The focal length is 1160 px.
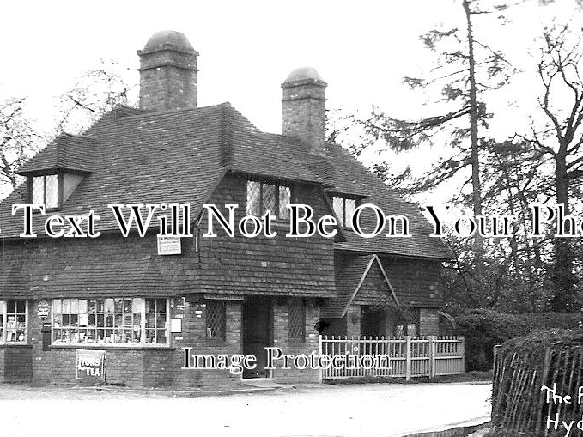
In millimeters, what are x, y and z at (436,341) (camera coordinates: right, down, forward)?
(4786, 4050, 38330)

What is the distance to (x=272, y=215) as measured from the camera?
108ft

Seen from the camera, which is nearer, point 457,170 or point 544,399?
point 544,399

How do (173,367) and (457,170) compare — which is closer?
(173,367)

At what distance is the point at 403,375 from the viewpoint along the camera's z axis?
121ft

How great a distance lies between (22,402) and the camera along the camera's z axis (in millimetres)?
26357

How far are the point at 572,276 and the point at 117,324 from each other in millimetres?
17998

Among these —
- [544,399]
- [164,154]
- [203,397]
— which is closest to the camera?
[544,399]

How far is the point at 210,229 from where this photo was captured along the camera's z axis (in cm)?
3087

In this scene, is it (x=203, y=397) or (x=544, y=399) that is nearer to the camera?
(x=544, y=399)

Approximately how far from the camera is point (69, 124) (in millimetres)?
51412

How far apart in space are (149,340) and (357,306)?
10154 mm

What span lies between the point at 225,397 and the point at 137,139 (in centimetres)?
1005

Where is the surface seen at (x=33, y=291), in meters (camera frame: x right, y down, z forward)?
(-7.63, 2.16, 34.33)

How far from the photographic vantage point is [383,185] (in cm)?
4385

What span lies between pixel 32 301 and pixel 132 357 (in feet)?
16.5

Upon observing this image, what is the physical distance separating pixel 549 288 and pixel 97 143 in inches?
671

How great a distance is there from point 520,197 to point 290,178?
11.3 m

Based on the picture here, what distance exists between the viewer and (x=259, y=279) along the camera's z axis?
32077 millimetres

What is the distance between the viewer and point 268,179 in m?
32.7

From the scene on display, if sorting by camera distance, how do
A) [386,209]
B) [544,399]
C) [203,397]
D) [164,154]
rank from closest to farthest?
[544,399], [203,397], [164,154], [386,209]

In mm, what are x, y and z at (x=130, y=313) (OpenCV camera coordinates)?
(-4328, 2569, 31259)

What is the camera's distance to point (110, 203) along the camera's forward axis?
33.0 metres
